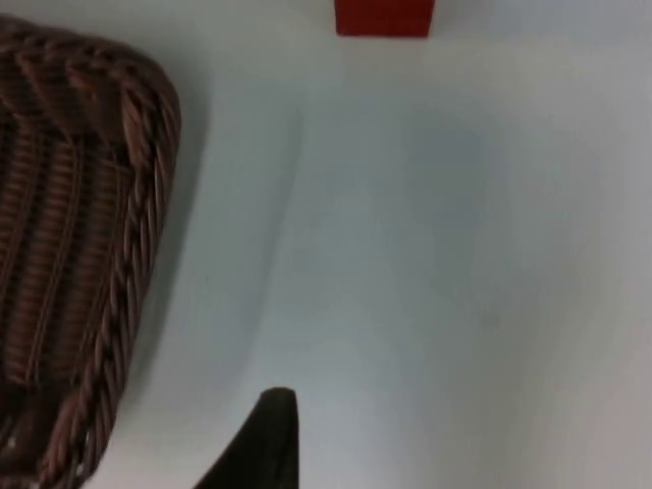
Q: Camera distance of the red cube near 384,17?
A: Depth: 298 millimetres.
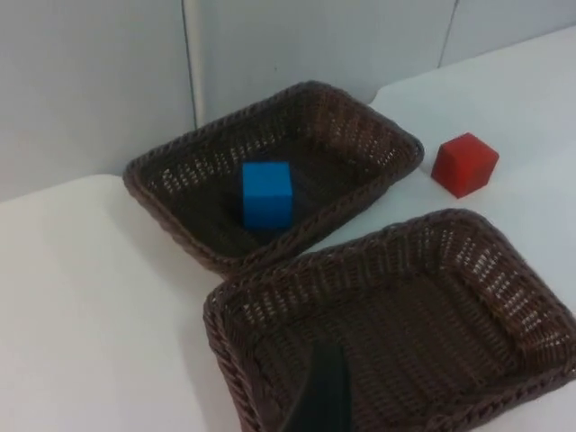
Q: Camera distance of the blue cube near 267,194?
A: Depth: 549 millimetres.
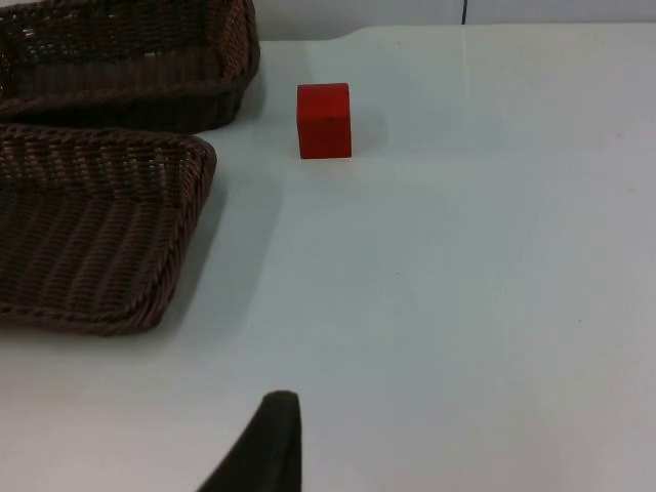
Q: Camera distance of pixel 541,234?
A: Depth: 517 millimetres.
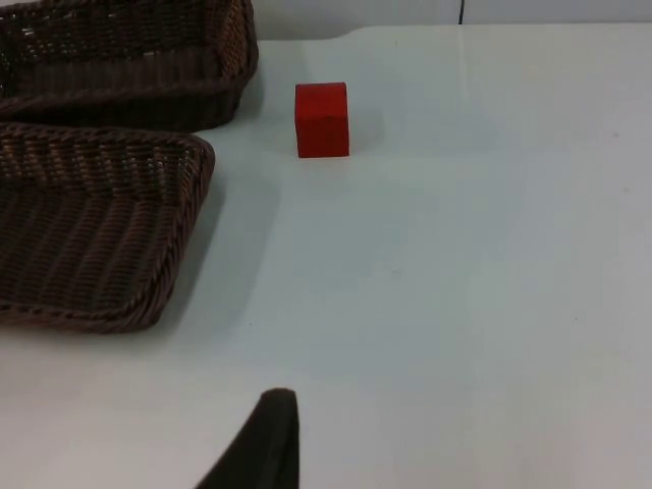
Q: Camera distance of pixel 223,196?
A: Depth: 566 millimetres.
